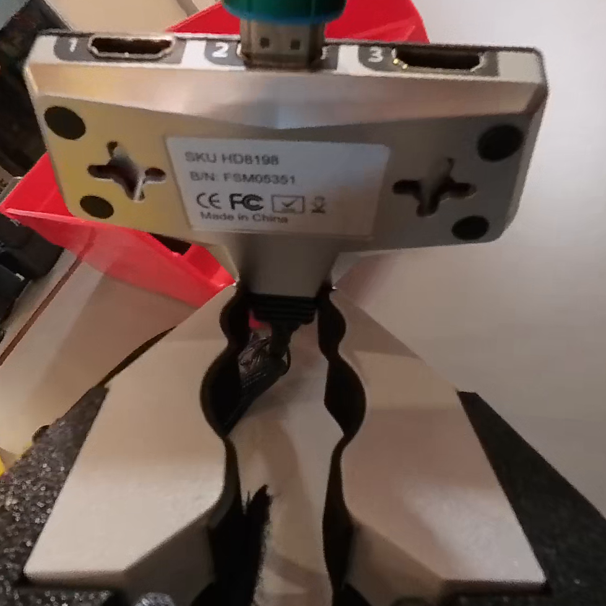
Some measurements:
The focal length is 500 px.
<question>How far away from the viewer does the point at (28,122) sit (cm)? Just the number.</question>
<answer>371.4</answer>
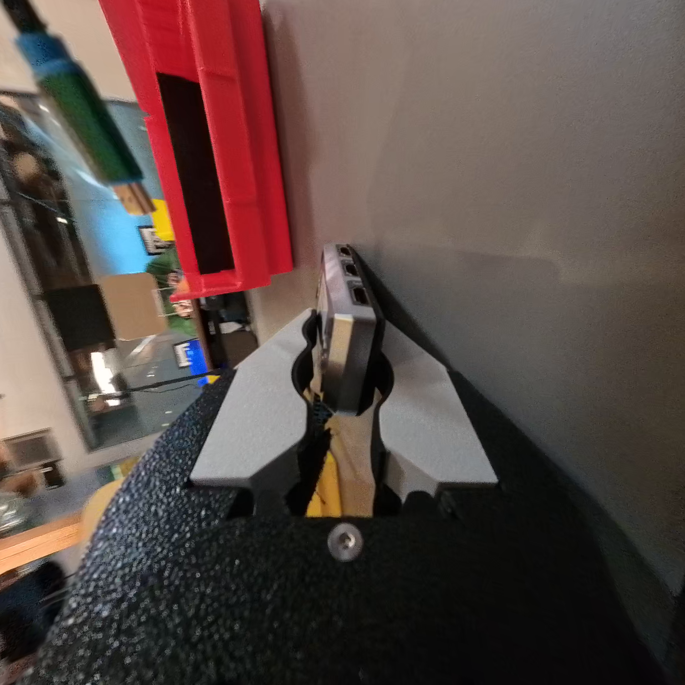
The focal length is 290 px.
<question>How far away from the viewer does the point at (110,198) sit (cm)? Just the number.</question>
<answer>312.9</answer>
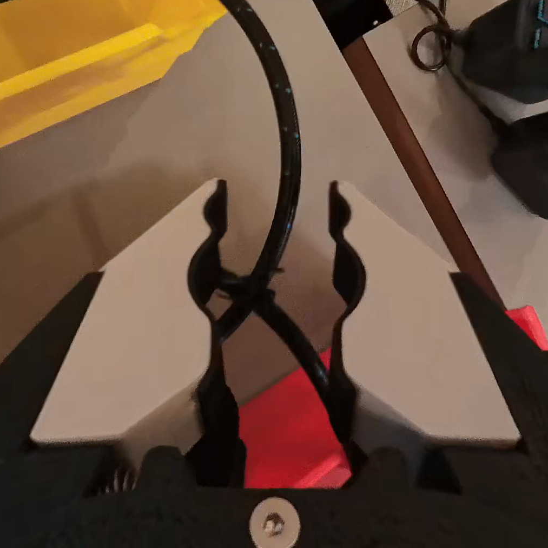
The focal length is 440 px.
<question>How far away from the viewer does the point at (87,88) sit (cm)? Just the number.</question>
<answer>16.3</answer>
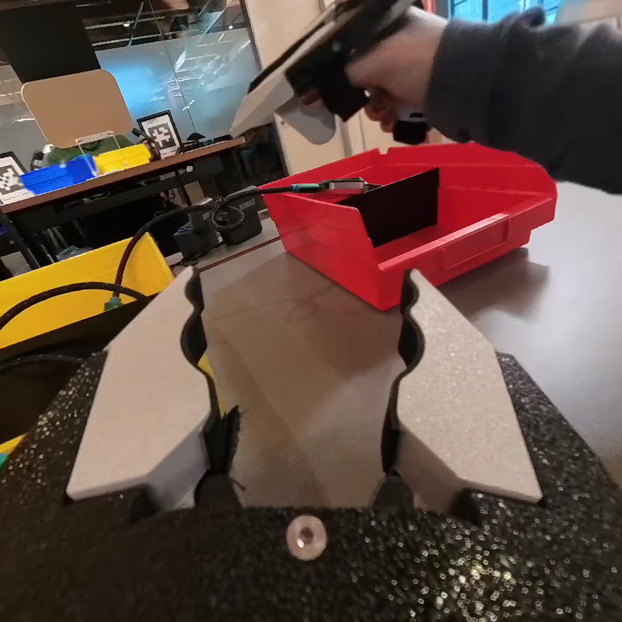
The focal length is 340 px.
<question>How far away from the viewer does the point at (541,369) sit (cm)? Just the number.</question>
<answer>22.2</answer>
